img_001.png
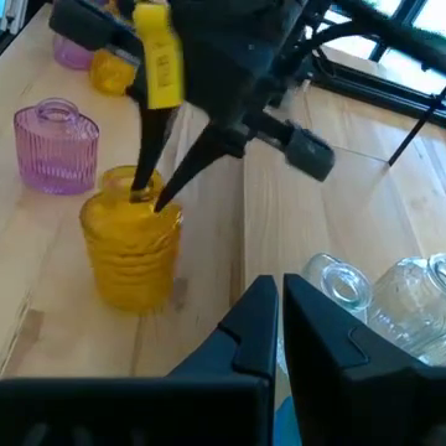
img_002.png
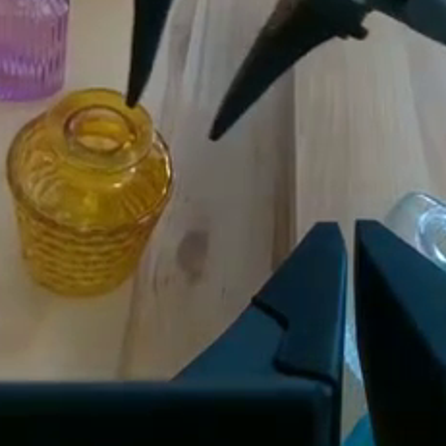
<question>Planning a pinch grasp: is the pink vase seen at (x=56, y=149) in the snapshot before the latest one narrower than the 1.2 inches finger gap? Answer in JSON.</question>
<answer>{"estimate": false}</answer>
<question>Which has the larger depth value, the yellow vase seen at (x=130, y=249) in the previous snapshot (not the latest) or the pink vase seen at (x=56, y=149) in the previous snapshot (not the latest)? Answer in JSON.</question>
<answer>{"estimate": "pink vase"}</answer>
